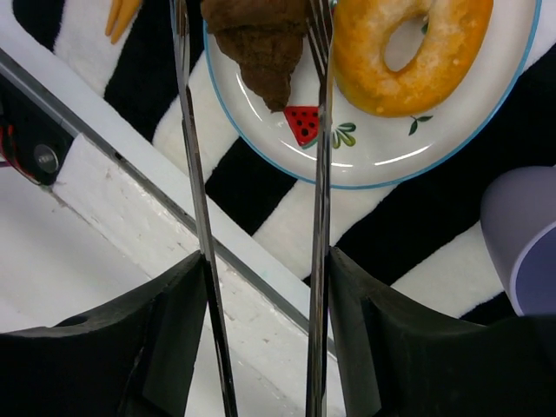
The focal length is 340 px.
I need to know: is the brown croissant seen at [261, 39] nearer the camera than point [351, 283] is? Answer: no
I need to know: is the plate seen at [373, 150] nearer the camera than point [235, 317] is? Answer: yes
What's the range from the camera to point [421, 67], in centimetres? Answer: Roughly 18.4 cm.
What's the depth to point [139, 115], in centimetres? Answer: It's about 29.8 cm away.
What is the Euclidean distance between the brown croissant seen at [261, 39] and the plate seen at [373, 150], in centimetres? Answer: The distance is about 10.6 cm.
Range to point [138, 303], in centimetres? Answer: Maybe 8.6 cm.
